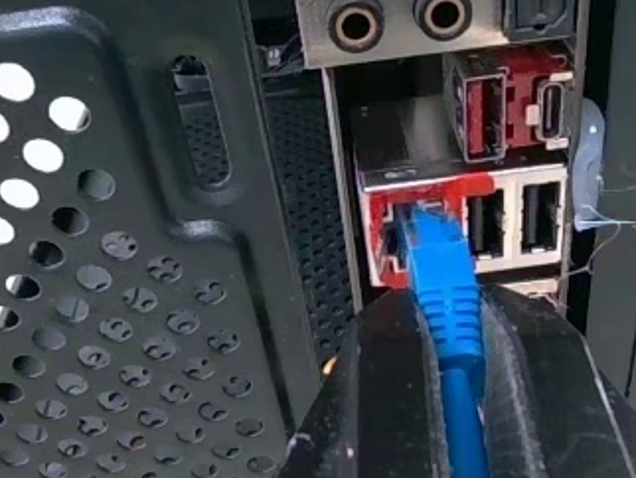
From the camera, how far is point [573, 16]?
9.8 cm, roughly.
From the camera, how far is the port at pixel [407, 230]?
11.8 cm, roughly.
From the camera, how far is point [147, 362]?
13.2 cm, roughly.
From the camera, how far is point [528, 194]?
11.7 cm, roughly.
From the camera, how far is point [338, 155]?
12.2 cm, roughly.
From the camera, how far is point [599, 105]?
10.8 cm, roughly.
